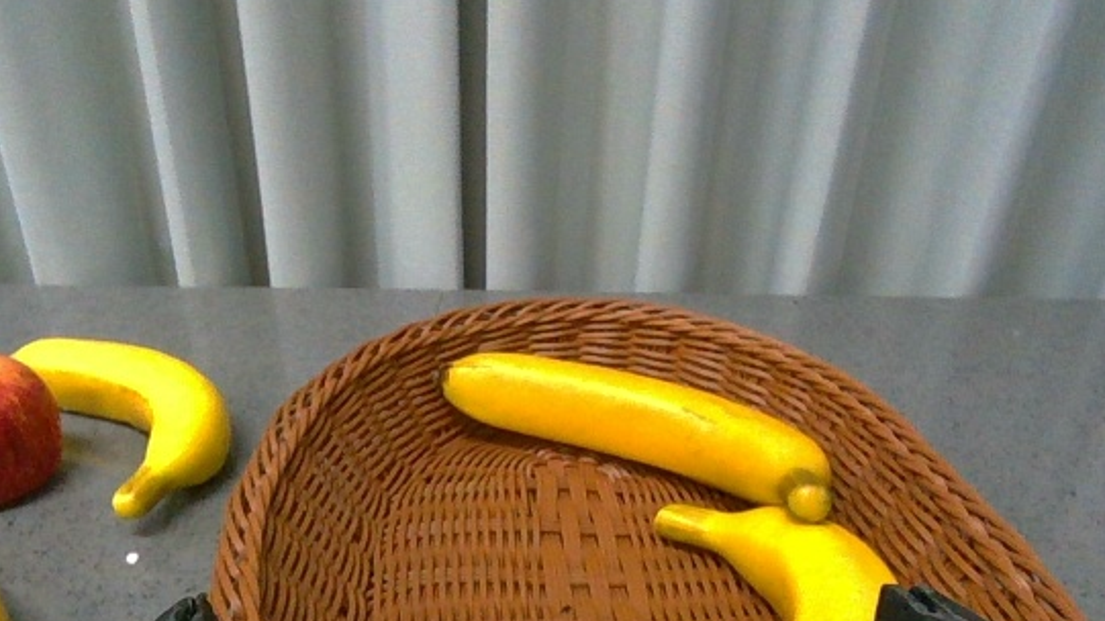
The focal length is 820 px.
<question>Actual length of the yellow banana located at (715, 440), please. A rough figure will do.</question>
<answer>7 inches</answer>
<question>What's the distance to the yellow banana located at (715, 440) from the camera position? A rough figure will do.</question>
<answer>14 inches</answer>
